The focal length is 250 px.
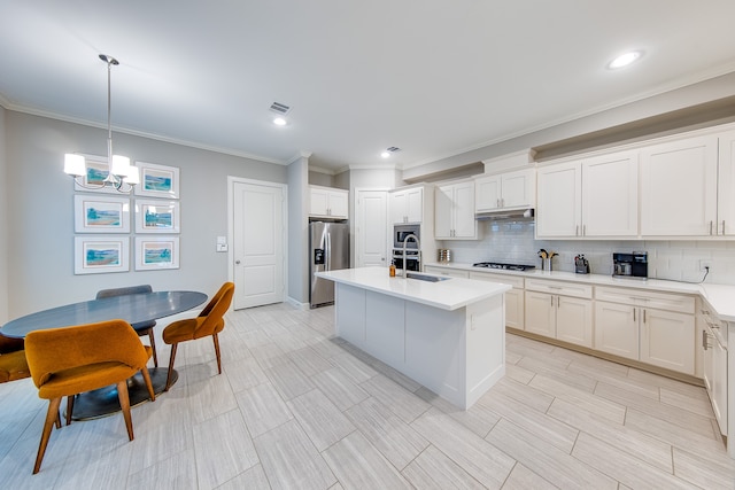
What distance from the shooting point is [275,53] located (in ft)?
6.64

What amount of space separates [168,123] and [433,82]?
335 cm

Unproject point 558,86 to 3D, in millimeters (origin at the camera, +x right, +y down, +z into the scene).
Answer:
(1875, -1554, 2453)

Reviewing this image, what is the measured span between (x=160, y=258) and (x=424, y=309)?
3.86 m

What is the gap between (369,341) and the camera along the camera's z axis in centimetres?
280

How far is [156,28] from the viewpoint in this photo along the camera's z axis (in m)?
1.77

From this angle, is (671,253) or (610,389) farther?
(671,253)

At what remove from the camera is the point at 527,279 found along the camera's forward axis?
3176mm

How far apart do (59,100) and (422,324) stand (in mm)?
4462

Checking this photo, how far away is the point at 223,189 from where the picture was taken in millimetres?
4246

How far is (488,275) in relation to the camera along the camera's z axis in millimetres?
3498

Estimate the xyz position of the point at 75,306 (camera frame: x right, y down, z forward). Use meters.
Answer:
(-2.47, 0.52, 2.11)

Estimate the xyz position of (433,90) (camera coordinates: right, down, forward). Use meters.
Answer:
(0.67, -1.57, 2.54)

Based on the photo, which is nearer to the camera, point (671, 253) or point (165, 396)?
point (165, 396)

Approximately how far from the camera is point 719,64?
2.13 m

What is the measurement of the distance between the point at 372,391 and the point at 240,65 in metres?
3.03

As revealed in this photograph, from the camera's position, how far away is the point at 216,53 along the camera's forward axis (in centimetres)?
202

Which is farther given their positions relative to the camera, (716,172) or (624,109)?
(624,109)

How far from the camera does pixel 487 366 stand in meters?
2.17

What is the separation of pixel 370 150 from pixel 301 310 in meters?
3.07

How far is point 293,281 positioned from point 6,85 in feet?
12.8
